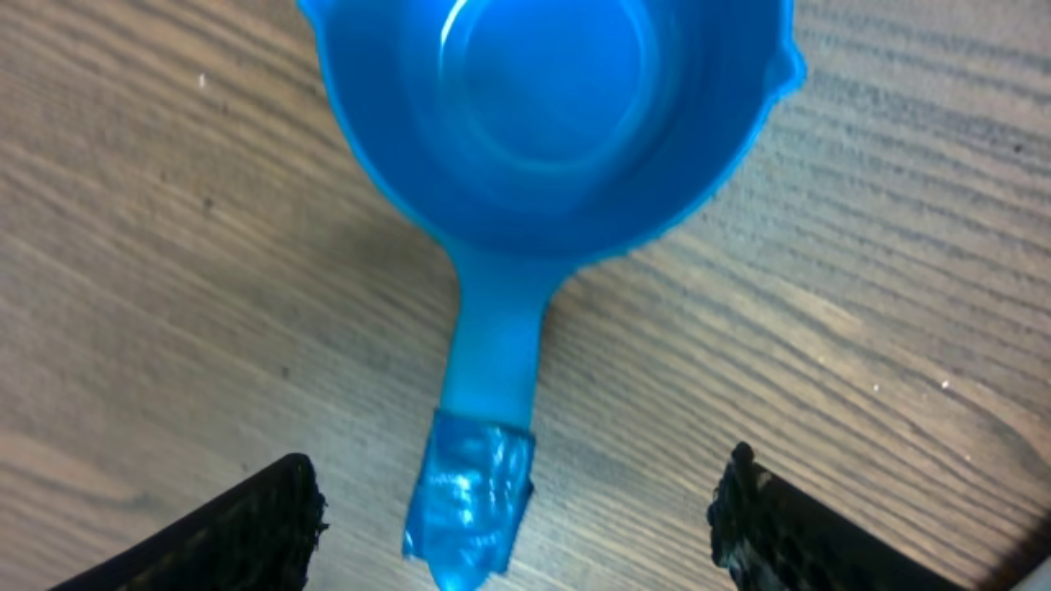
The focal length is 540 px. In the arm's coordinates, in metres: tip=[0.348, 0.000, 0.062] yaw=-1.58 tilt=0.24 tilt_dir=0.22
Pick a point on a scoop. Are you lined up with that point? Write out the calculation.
Scoop: at (542, 115)
Spot straight below the gripper: (528, 432)
Error right in the image ≈ 0.000 m
Error up in the image ≈ 0.070 m
Image right, in the arm's axes = (cos(yaw), sin(yaw)) = (cos(-1.58), sin(-1.58)) = (-0.009, -1.000)
Image up, in the arm's axes = (-sin(yaw), cos(yaw)) = (1.000, -0.009)
Move = error right × image right + error up × image up = 0.000 × (-0.009, -1.000) + 0.070 × (1.000, -0.009) = (0.070, -0.001) m
New position = tip + move = (0.348, 0.000) + (0.070, -0.001) = (0.418, -0.001) m
Distance to move = √(0.070² + (-0.001)²) = 0.070 m
Lined up (within 0.02 m)? 0.070 ≥ 0.02, so no
